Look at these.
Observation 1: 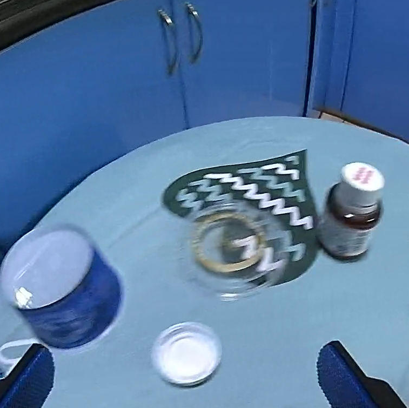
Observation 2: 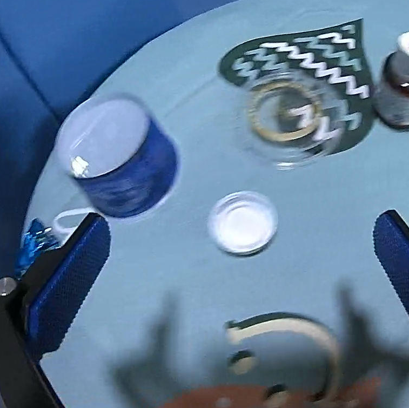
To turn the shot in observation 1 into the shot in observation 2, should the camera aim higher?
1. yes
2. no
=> 2.
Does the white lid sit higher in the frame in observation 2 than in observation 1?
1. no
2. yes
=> 2.
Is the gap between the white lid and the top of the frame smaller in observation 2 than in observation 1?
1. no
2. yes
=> 2.
